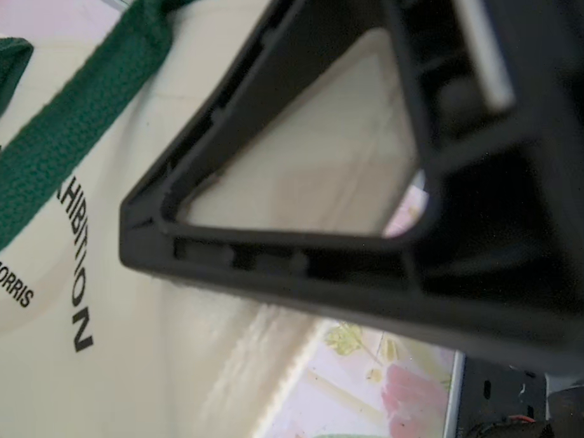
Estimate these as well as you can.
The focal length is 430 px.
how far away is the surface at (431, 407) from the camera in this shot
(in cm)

Roughly 38.6 cm.

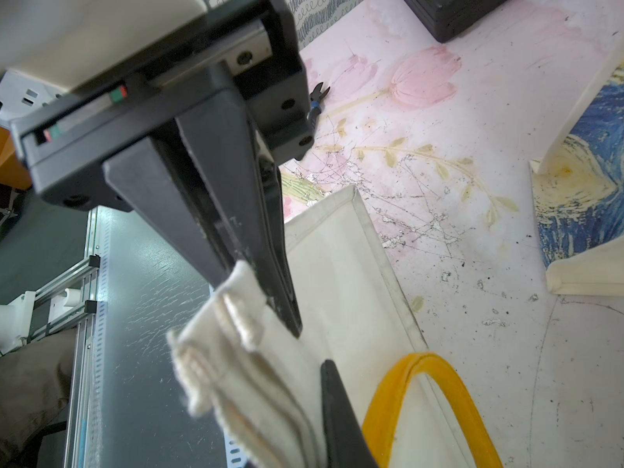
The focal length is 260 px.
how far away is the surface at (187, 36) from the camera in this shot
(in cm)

Roughly 8.5 cm.

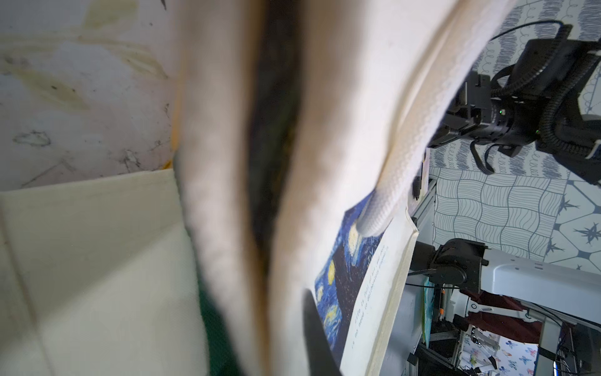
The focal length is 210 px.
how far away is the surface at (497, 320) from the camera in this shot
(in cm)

Roughly 111.7 cm.

